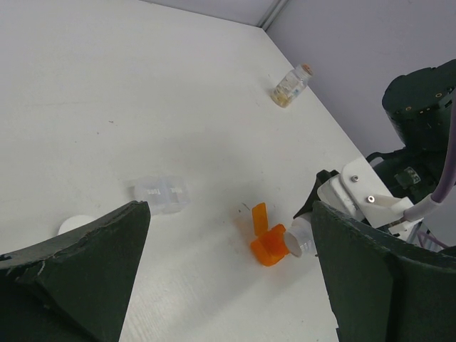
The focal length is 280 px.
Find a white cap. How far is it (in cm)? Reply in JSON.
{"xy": [298, 238], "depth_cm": 32.9}
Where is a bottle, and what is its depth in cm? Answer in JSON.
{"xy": [293, 83], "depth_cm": 59.9}
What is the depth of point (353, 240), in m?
0.096
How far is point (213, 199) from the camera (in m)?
0.382
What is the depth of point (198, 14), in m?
0.665
